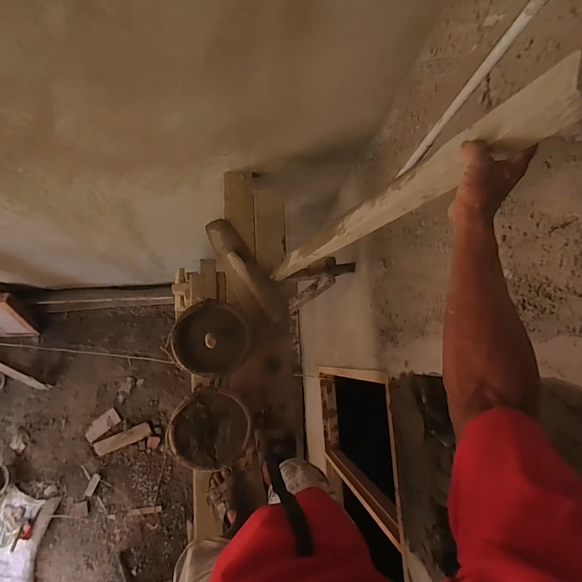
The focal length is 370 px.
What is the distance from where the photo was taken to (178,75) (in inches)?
41.56

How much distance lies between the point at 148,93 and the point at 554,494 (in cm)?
128.3

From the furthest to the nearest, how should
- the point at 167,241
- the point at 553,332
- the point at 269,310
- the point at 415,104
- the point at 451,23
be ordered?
the point at 167,241 > the point at 269,310 > the point at 415,104 > the point at 451,23 > the point at 553,332

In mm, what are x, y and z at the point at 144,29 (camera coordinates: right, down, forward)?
(-350, -611, 901)

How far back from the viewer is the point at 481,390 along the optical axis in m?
0.38

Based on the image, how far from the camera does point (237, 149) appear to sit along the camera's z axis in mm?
1373

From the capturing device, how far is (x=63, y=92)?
1.05 metres

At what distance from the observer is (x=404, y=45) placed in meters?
1.08

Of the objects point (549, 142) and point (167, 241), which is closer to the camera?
point (549, 142)

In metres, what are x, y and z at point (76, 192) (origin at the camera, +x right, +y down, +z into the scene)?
(-0.944, -0.423, 1.600)

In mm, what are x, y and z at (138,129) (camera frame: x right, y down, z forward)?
(-520, -536, 1257)

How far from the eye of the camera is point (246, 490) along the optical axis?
3.985 ft

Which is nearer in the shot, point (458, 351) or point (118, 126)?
point (458, 351)

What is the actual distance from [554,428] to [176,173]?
1471mm

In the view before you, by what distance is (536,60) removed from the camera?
2.058 feet

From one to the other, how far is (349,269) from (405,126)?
598 millimetres

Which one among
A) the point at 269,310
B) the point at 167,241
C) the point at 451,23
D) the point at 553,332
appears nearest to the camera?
the point at 553,332

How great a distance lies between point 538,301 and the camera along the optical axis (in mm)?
610

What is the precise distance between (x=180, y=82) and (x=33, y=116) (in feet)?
1.58

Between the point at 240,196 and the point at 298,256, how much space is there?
0.56m

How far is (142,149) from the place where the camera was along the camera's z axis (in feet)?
4.51

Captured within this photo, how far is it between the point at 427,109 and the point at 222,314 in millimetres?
826

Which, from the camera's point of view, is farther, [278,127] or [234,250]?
[234,250]
